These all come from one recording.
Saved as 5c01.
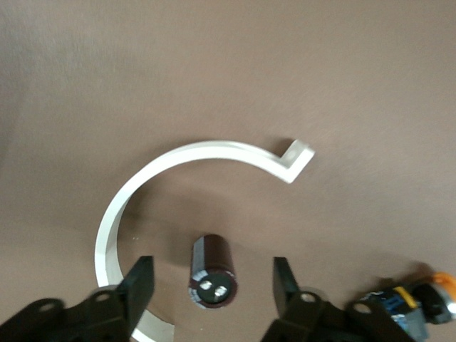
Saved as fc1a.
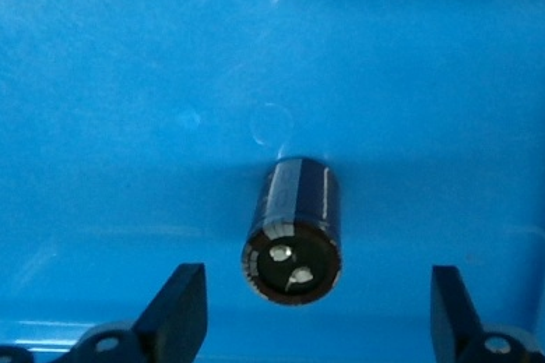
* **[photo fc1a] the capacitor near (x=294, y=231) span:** 52 millimetres.
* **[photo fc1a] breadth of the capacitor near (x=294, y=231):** 28 millimetres.
